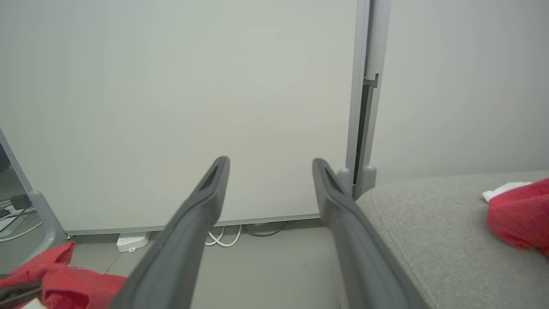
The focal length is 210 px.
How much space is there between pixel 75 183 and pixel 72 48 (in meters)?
0.38

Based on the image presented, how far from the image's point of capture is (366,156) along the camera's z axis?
616 mm

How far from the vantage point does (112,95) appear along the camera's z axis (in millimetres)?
509

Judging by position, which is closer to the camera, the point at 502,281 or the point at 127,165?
the point at 502,281

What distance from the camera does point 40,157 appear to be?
0.57m

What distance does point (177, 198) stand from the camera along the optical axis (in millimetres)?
640

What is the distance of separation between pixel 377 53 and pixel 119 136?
2.273 feet

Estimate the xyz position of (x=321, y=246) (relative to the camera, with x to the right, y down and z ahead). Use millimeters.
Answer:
(154, 299, 667)

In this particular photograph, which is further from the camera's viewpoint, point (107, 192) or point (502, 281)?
point (107, 192)

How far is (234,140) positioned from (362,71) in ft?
1.21

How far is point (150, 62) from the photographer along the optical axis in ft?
1.59

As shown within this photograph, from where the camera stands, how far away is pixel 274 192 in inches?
25.45

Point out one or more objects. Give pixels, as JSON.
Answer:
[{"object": "red garment", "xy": [519, 215]}]

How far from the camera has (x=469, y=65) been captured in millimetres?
514

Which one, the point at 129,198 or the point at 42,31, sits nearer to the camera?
the point at 42,31

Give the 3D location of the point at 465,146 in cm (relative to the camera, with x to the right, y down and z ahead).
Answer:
(57.8, -1.8, 61.2)

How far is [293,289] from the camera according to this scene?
547 mm

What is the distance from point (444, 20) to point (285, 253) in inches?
29.31
